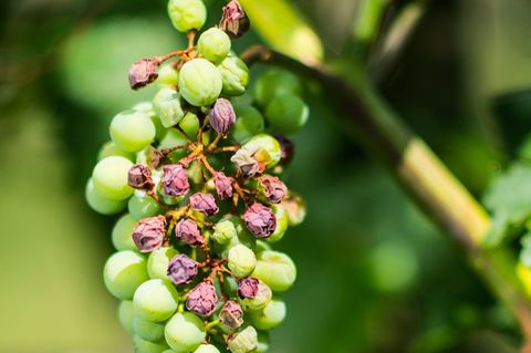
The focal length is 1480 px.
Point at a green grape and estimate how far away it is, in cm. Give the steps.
Pixel: (124, 273)
Opposite edges: (115, 296), (133, 251)
Size in pixels = √((133 − 115)² + (296 − 251)²) = 48 px
Real size ≈ 1.4 cm
Distance = focal length × real size / size in pixels = 1480 × 1.4 / 48 = 43.2 cm
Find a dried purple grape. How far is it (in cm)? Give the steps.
Pixel: (149, 234)
Opposite edges: (138, 249), (162, 216)
Size in pixels = √((162 − 138)² + (249 − 216)²) = 41 px
Real size ≈ 1.1 cm
Distance = focal length × real size / size in pixels = 1480 × 1.1 / 41 = 39.7 cm
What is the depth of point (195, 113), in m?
0.418
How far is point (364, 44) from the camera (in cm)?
51.4
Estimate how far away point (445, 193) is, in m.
0.519
